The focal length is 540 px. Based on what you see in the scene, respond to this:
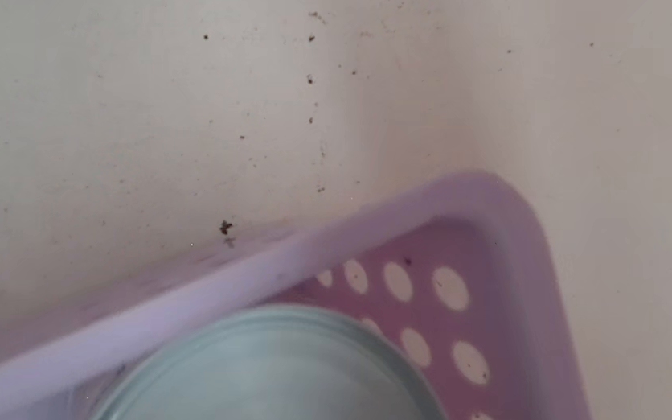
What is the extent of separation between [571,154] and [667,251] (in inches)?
2.82

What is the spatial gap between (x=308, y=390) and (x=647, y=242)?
216 mm

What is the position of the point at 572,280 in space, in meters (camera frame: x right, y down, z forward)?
(0.092, 0.026, 0.240)

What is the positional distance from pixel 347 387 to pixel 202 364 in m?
0.03

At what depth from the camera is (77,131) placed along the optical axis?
0.452 ft

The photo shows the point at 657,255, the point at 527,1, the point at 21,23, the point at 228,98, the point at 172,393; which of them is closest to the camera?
the point at 172,393

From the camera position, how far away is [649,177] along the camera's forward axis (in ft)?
0.88

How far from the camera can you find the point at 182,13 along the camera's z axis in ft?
0.51

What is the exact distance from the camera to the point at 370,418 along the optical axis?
10.9 centimetres

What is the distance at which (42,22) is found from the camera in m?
0.13

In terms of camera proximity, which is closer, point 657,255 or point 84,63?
point 84,63

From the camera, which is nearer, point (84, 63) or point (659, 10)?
point (84, 63)

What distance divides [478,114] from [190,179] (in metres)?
0.12

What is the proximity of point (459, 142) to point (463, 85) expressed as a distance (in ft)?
0.07

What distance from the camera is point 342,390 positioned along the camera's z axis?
0.348 ft

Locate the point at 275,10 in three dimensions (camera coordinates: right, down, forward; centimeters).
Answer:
(-2.1, -6.0, 17.0)

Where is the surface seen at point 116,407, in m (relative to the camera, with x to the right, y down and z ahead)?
(-0.037, 0.031, 0.085)

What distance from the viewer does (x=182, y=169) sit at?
0.15m

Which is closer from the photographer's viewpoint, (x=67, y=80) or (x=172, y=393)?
(x=172, y=393)

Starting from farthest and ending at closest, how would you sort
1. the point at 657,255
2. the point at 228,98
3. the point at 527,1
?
the point at 657,255 → the point at 527,1 → the point at 228,98

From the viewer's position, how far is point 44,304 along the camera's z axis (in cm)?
13.2

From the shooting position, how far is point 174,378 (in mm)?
90

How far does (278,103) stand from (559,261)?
13.4 centimetres
